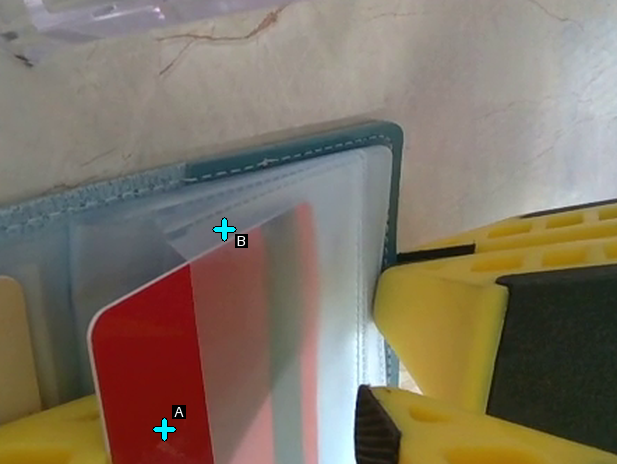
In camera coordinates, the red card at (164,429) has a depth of 3 inches.
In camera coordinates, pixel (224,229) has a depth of 4 inches.
